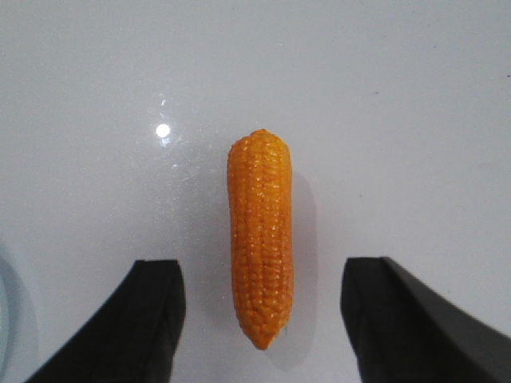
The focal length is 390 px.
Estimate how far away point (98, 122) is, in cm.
32.5
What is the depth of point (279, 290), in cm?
23.6
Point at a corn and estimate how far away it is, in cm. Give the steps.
Position in the image: (259, 171)
Endpoints: (259, 130), (262, 349)
Apparent size = sqrt((262 - 259)^2 + (349 - 130)^2) = 219 px
Physical size: about 13.9 cm
Depth = focal length * physical size / apparent size = 390 * 13.9 / 219 = 24.8 cm
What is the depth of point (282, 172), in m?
0.256
